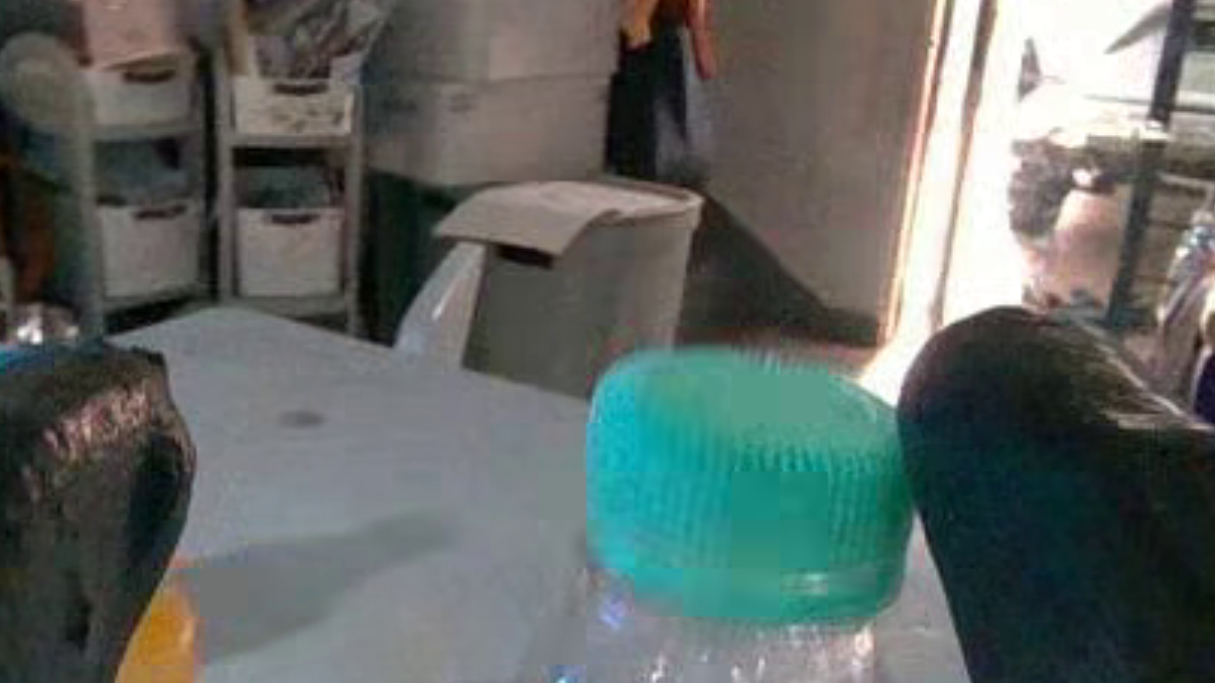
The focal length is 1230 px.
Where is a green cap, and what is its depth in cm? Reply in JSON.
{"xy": [748, 475], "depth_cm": 10.4}
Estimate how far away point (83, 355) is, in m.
0.094
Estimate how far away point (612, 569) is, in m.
0.113
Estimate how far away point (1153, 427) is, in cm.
7.5
